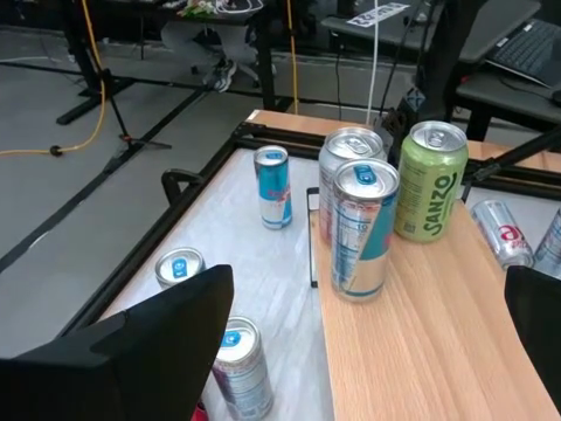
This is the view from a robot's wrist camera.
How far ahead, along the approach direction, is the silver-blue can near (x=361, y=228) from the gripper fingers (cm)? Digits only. 18.6
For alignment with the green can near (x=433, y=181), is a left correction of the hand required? nope
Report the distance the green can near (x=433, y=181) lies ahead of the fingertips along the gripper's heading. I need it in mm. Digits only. 258
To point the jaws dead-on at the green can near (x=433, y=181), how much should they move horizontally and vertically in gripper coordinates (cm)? right: 8.7; down: 4.0
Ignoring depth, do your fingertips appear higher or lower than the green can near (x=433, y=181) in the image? lower
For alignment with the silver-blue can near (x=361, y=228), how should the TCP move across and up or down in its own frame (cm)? right: 1.3; down: 6.0
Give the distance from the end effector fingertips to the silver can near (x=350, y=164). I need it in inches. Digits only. 8.2
